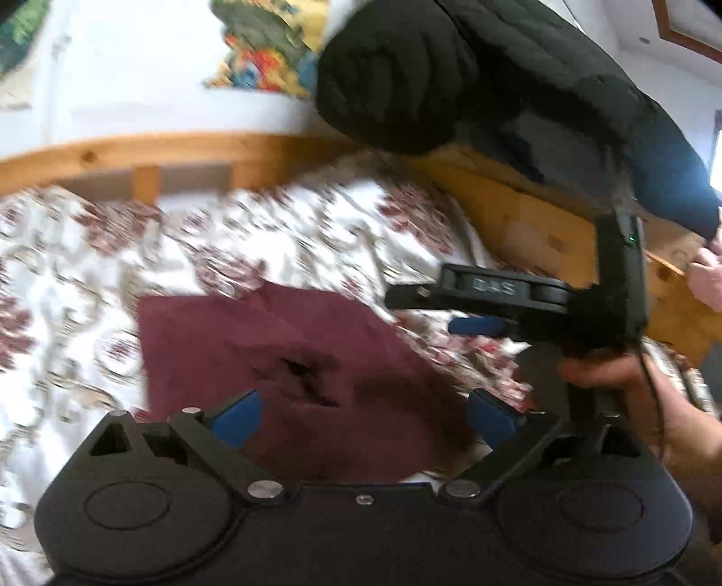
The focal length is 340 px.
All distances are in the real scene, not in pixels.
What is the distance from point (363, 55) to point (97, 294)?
1.556 feet

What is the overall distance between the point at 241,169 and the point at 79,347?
0.429m

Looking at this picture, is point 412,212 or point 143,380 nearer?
point 143,380

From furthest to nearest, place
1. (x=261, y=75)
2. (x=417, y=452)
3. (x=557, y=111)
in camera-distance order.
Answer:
(x=261, y=75) > (x=557, y=111) > (x=417, y=452)

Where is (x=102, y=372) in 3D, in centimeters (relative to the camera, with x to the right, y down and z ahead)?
(-26.1, 6.4, 25.9)

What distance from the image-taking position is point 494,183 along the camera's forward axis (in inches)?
21.63

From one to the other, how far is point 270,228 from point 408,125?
261mm

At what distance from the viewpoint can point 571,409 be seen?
0.169 metres

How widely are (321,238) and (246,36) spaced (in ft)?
1.484

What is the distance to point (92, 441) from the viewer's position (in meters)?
0.066

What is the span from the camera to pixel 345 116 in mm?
440

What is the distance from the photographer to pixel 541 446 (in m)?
0.074

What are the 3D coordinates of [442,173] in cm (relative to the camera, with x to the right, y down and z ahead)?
(15.8, -27.2, 63.0)

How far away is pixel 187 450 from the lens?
7.4cm

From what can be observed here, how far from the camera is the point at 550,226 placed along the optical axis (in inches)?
19.03

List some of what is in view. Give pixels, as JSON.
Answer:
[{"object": "maroon garment", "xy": [280, 361]}]

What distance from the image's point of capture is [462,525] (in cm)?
4.9

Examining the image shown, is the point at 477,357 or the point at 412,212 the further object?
the point at 412,212
